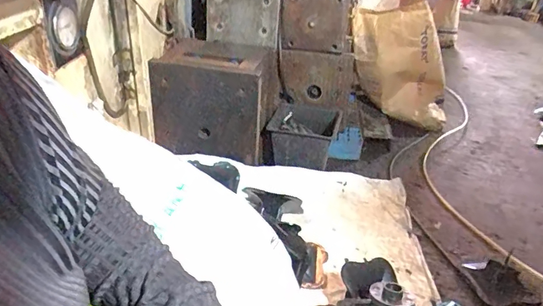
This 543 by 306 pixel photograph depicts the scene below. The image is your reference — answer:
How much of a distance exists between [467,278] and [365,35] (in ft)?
3.64

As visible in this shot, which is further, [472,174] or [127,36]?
[472,174]

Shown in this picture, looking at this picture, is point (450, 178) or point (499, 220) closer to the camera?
point (499, 220)

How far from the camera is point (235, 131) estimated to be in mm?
1436

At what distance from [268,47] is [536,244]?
1138 millimetres

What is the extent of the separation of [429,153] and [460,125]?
0.37m

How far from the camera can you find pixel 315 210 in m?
1.44

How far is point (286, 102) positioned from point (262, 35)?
0.851 feet

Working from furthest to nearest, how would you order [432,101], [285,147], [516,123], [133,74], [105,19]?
[516,123] > [432,101] > [285,147] > [133,74] > [105,19]

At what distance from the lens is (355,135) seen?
1.77 metres

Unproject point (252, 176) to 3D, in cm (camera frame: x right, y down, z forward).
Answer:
(-6.2, 8.1, 147.3)

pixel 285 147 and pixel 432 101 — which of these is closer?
pixel 285 147

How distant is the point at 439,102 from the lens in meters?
2.12

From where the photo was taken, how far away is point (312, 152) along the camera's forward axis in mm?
1522

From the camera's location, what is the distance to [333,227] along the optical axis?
1.38m

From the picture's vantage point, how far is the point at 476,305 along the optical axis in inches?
45.18

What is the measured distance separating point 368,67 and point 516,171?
75.9 centimetres

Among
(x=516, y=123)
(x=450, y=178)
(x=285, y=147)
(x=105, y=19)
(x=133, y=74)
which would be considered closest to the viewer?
(x=105, y=19)

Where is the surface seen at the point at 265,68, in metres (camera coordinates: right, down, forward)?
(-0.022, -0.306, 1.597)

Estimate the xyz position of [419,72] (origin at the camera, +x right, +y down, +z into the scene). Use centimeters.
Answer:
(68.1, -36.9, 199.8)

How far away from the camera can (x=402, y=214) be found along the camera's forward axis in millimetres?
1462

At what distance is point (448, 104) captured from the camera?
8.097 feet

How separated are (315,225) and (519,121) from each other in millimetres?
1582
